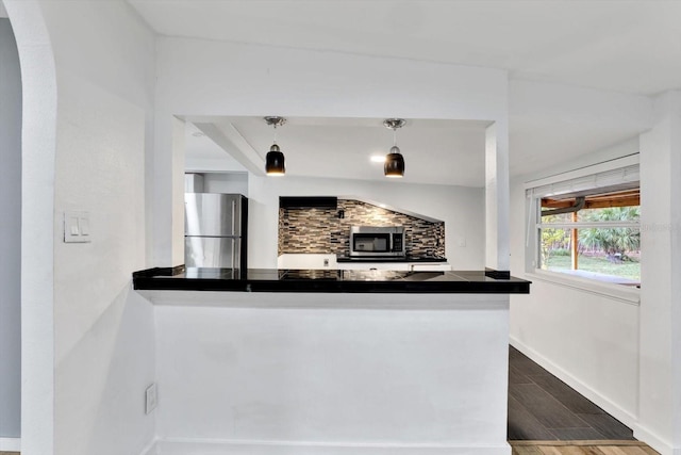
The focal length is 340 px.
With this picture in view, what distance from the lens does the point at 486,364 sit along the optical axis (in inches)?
75.4

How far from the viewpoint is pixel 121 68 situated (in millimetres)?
1612

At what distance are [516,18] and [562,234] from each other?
266 cm

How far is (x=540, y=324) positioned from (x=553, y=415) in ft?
3.99

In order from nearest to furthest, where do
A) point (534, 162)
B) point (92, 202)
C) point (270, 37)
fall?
point (92, 202)
point (270, 37)
point (534, 162)

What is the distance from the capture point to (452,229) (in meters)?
4.89

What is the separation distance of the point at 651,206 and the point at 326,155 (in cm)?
253

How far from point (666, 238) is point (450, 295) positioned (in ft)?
4.84

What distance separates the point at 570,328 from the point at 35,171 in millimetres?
3878

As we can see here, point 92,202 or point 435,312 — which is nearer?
point 92,202

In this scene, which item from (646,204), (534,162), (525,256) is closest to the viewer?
(646,204)

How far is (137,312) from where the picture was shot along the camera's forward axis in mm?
1778

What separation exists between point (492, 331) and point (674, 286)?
1.23 meters

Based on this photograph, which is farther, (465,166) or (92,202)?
(465,166)

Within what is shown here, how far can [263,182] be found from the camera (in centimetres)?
475

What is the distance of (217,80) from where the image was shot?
6.19 feet

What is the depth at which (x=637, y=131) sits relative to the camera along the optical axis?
2.25m

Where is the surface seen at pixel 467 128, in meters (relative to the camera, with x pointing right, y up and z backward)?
(0.77, 0.60, -2.07)

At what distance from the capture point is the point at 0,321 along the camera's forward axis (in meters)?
1.83

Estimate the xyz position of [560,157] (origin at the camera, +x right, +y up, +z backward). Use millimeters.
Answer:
(1918, 613, -2988)

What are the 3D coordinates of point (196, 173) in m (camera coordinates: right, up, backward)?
(-2.05, 0.77, -4.88)

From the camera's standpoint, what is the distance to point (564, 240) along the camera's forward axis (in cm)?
344

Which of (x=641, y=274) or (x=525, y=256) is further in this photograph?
(x=525, y=256)
